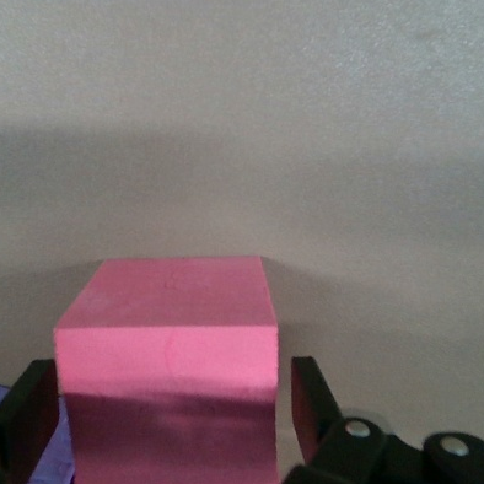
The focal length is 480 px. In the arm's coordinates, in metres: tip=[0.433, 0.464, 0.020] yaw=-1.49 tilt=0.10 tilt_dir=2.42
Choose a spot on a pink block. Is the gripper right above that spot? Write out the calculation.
Pink block: pixel (168, 386)
Where the gripper would land: (175, 370)
Error right in the picture ≈ 0.003 m
Error up in the picture ≈ 0.018 m (measured parallel to the ground, though from here the point appears below the landing spot)
Picture right, in the arm's axes = (cos(yaw), sin(yaw)) = (cos(-1.49), sin(-1.49)) = (0.081, -0.997)
Picture up, in the arm's axes = (-sin(yaw), cos(yaw)) = (0.997, 0.081)
Move = error right × picture right + error up × picture up = 0.003 × (0.081, -0.997) + 0.018 × (0.997, 0.081) = (0.018, -0.002) m
Goal = tip + move = (0.433, 0.464) + (0.018, -0.002) = (0.451, 0.462) m
Length of the move = √(0.018² + (-0.002)²) = 0.018 m
Lined up (within 0.02 m)? 0.018 < 0.02, so yes
